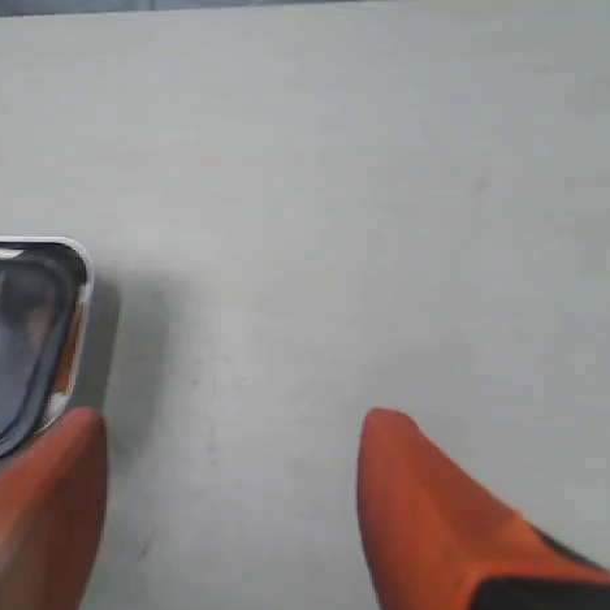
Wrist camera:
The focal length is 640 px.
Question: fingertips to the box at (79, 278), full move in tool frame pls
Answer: Move the gripper 0.107 m to the left, 0.080 m down and 0.320 m forward.

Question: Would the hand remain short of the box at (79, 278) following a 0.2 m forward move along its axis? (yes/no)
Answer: Yes.

